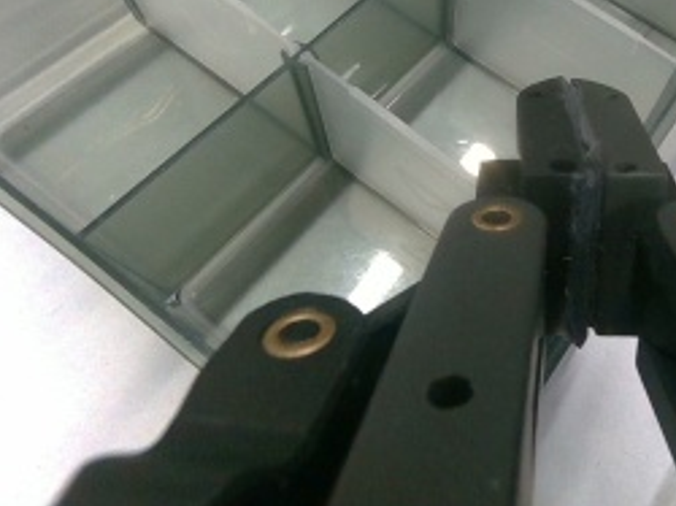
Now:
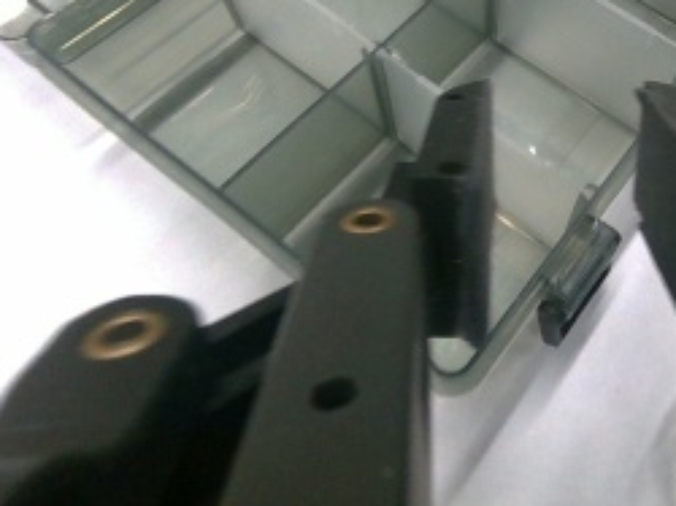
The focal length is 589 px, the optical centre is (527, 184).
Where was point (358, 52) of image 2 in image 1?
[277, 55]
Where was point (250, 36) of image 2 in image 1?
[154, 33]
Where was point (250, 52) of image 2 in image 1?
[160, 55]
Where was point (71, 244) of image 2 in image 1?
out of view
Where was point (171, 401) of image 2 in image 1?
on the gripper
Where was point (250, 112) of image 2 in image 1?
[154, 128]
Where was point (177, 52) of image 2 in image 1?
[66, 56]
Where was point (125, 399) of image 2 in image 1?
on the gripper
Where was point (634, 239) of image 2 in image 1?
hidden
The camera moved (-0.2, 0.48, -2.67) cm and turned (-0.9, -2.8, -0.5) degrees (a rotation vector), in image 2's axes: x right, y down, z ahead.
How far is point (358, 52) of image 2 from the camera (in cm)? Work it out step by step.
Same point in image 1: (277, 55)
Lens distortion: small
With the camera's turn undone = (277, 55) rotated by (0.9, 2.8, 0.5) degrees = (311, 46)
Shift in x = 311 - 358 = -47 px
Pixels from centre = 311 - 527 = -216 px
Depth = (focal length * move right - pixels from centre * move ahead) / shift = (589 * (-0.2) - (-216) * (-2.67)) / (-47) = (-117.8 - 576.72) / (-47) = -694.52 / (-47) = 14.8 cm
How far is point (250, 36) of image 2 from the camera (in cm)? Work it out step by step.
Same point in image 1: (154, 33)
Lens distortion: small
With the camera's turn undone = (154, 33) rotated by (0.9, 2.8, 0.5) degrees = (193, 25)
Shift in x = 193 - 250 = -57 px
Pixels from centre = 193 - 527 = -334 px
Depth = (focal length * move right - pixels from centre * move ahead) / shift = (589 * (-0.2) - (-334) * (-2.67)) / (-57) = (-117.8 - 891.78) / (-57) = -1009.58 / (-57) = 17.7 cm
